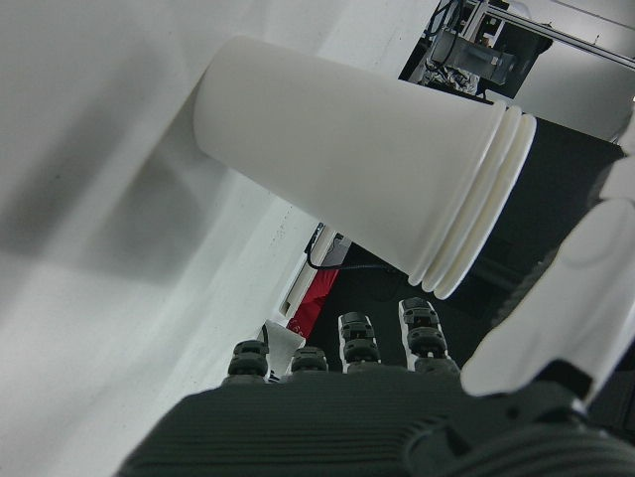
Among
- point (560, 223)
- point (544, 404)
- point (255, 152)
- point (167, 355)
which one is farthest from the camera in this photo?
point (560, 223)

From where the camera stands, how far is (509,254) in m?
0.667

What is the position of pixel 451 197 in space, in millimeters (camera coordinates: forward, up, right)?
(145, 14, 42)

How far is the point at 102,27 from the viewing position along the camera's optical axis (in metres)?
0.122

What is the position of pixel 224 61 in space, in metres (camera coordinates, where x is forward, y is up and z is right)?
(0.175, 0.069, -0.036)

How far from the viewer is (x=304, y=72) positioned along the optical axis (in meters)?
0.166

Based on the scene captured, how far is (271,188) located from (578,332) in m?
0.135

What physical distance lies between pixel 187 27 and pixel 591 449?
0.158m

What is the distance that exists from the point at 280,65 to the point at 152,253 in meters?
0.096

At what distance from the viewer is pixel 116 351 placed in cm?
20.9

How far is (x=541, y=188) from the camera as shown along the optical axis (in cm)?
67.9

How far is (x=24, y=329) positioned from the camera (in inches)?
5.75

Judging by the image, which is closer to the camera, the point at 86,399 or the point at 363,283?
the point at 86,399

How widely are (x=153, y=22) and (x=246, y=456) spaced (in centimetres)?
12.4

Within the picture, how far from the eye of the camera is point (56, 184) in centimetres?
13.2

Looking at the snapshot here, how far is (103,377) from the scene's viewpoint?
20.9 centimetres

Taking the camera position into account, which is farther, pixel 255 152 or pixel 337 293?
pixel 337 293

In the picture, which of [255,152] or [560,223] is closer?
[255,152]

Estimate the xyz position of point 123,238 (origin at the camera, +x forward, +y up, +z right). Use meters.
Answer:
(0.175, 0.001, -0.074)

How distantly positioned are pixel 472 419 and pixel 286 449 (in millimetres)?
33

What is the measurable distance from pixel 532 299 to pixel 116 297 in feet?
0.536

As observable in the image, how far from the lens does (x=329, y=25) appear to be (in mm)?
274

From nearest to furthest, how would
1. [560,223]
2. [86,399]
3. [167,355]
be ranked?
[86,399] < [167,355] < [560,223]
